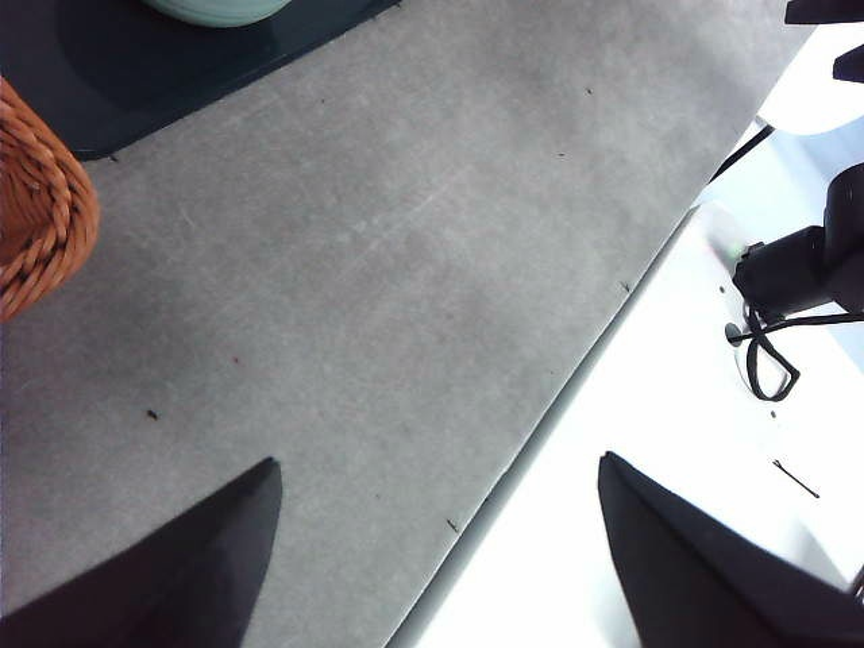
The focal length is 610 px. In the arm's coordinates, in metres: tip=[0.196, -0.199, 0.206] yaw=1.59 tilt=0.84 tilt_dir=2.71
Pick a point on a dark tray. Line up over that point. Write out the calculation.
Dark tray: pixel (110, 70)
Spot straight below the gripper: (263, 528)
Offset right in the picture ≈ -0.099 m
Offset up in the picture ≈ 0.206 m
Picture right, in the arm's axes = (cos(yaw), sin(yaw)) = (cos(1.59), sin(1.59)) = (-0.019, 1.000)
Picture up, in the arm's axes = (-sin(yaw), cos(yaw)) = (-1.000, -0.019)
Move = offset right · picture right + offset up · picture up = -0.099 · (-0.019, 1.000) + 0.206 · (-1.000, -0.019) = (-0.204, -0.103) m
Goal = tip + move = (0.196, -0.199) + (-0.204, -0.103) = (-0.008, -0.302) m
Distance to move = √((-0.204)² + (-0.103)²) = 0.229 m
Lined up before moving (within 0.02 m)? 0.229 ≥ 0.02, so no
